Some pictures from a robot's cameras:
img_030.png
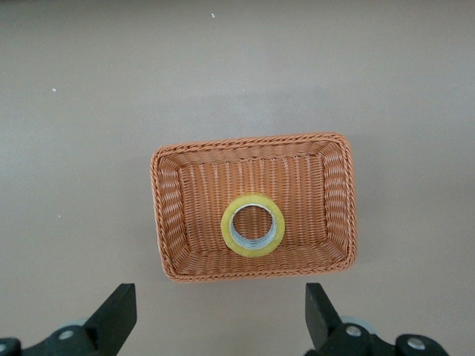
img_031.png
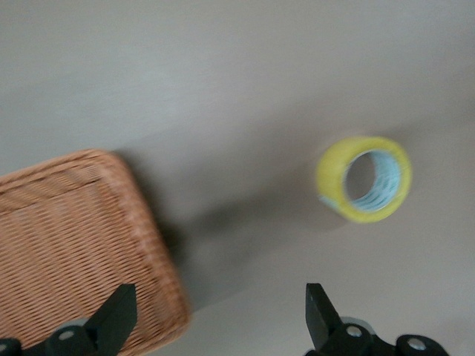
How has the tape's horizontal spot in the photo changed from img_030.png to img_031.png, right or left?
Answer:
Right
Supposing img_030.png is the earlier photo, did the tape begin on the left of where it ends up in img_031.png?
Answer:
Yes
